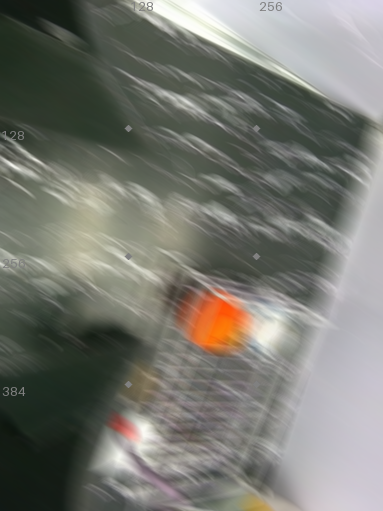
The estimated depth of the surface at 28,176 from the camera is 423 millimeters.
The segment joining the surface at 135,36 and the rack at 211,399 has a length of 693 millimeters.
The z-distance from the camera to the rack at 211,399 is 692 millimeters.
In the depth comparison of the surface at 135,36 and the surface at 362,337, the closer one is the surface at 135,36.
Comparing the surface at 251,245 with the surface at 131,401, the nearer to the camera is the surface at 131,401.
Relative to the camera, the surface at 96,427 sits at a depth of 81 millimeters.
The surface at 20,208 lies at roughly 429 millimeters from the camera.
